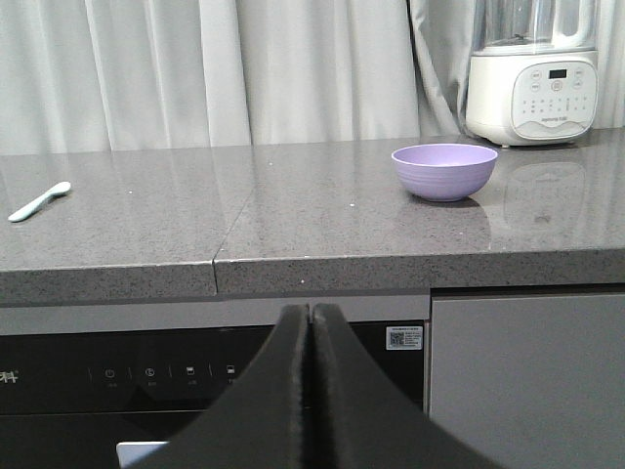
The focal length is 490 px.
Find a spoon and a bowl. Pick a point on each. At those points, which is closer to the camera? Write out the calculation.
Spoon: at (62, 188), depth ≈ 78.8 cm
Bowl: at (437, 171), depth ≈ 59.5 cm
Compare the depths: 59.5 < 78.8
Closer: bowl
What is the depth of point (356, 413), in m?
0.073
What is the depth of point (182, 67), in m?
1.074
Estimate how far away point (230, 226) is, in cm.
60.6
